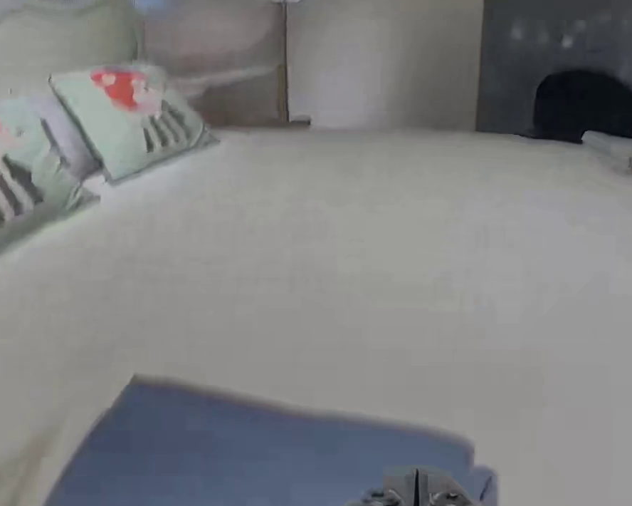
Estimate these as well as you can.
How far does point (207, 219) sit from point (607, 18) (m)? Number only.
2.771

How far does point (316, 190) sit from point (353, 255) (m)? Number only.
0.259

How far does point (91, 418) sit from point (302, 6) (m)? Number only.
2.991

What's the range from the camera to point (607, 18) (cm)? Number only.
187.5

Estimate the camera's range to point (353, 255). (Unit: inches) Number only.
17.9

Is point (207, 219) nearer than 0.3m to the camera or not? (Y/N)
N.

